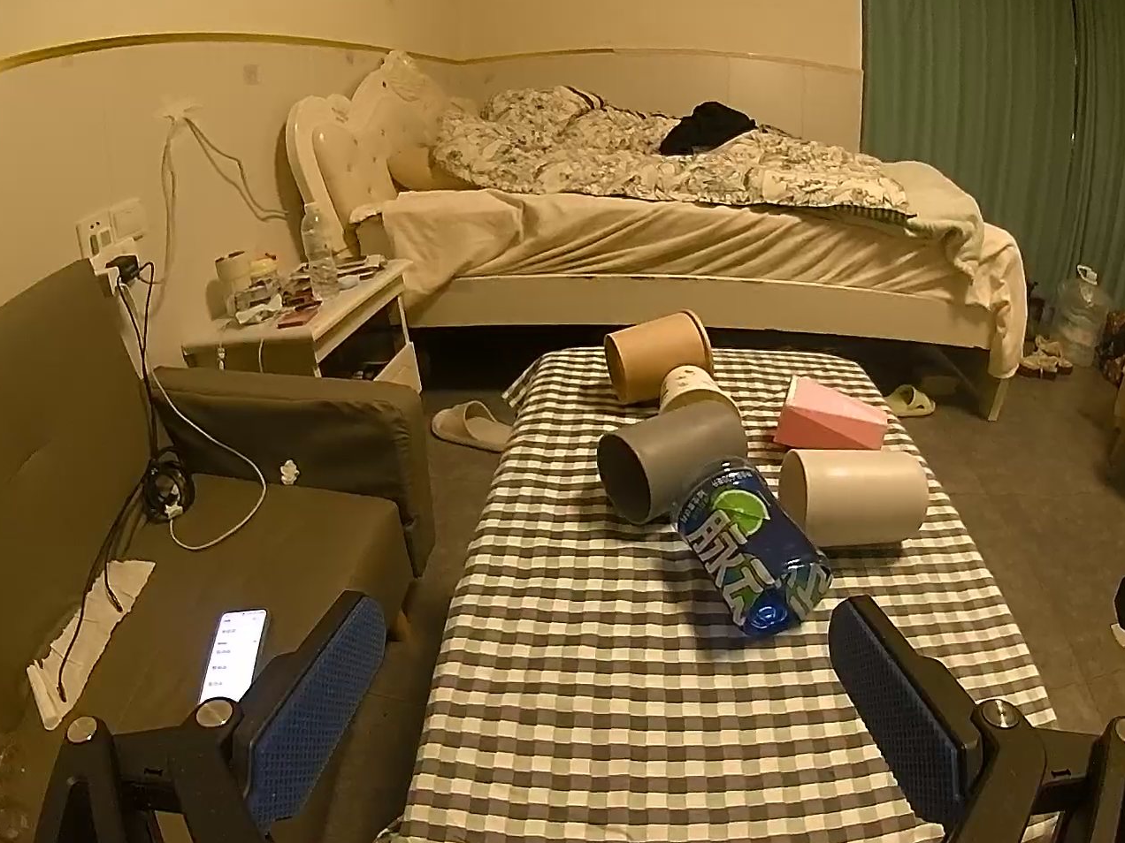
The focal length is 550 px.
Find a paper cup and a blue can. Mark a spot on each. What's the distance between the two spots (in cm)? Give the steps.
Paper cup: at (844, 499), depth ≈ 33.9 cm
Blue can: at (769, 574), depth ≈ 28.3 cm
Offset in the image plane ≈ 7.8 cm
Depth offset = 33.9 − 28.3 = 5.6 cm
Distance = √(offset in the image plane² + depth offset²) = √(7.8² + 5.6²) = 9.6 cm
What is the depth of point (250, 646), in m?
0.502
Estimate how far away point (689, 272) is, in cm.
133.7
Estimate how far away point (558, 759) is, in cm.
25.2
